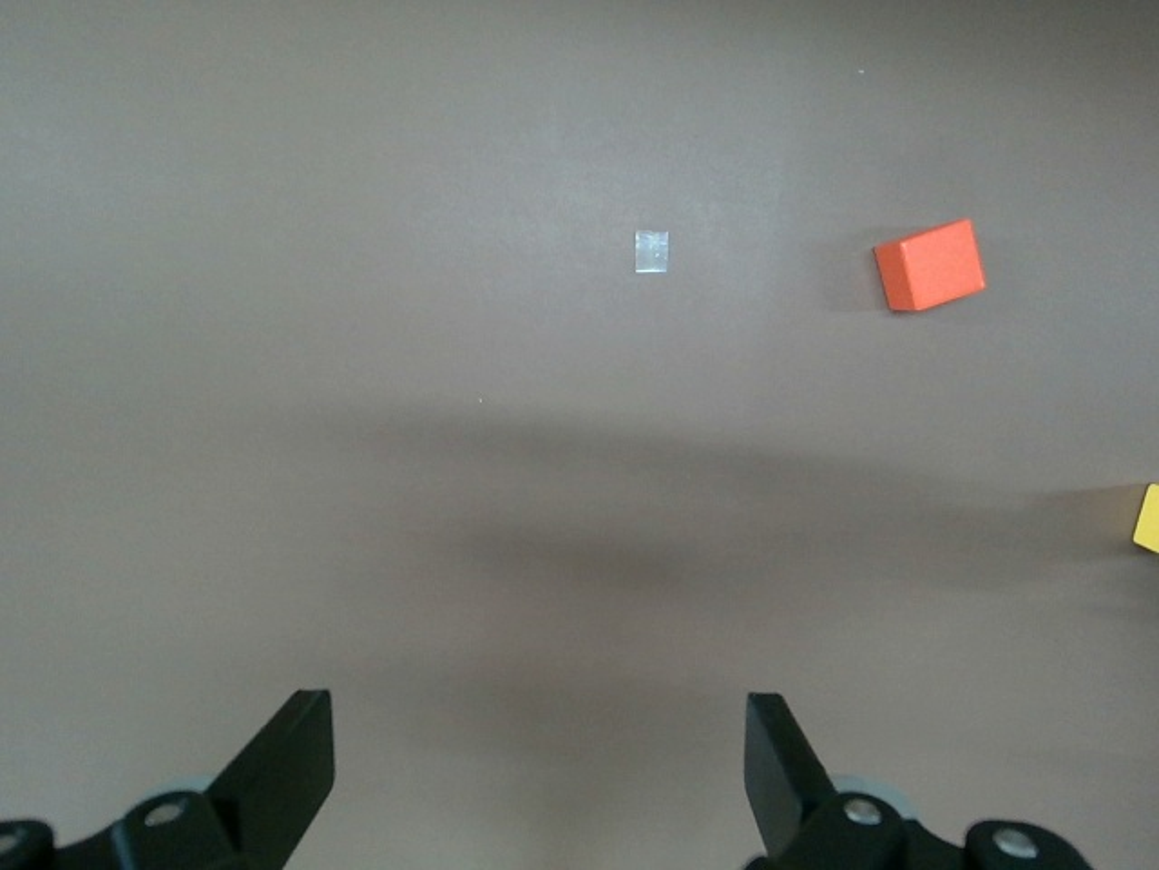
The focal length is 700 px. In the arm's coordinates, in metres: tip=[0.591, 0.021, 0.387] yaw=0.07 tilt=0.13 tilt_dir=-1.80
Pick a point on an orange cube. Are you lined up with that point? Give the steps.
Orange cube: pixel (931, 267)
Where the gripper would land: (592, 413)
Offset right in the picture: about 0.237 m
Offset up in the picture: about 0.108 m
Picture right, in the arm's axes = (cos(yaw), sin(yaw)) = (cos(0.07), sin(0.07)) = (0.998, 0.070)
Picture up, in the arm's axes = (-sin(yaw), cos(yaw)) = (-0.070, 0.998)
Move = offset right * picture right + offset up * picture up = 0.237 * (0.998, 0.070) + 0.108 * (-0.070, 0.998) = (0.229, 0.124) m
Target = tip + move = (0.591, 0.021) + (0.229, 0.124) = (0.820, 0.145) m
Distance to move = sqrt(0.229^2 + 0.124^2) = 0.260 m
Lined up (within 0.02 m)? 0.260 >= 0.02, so no
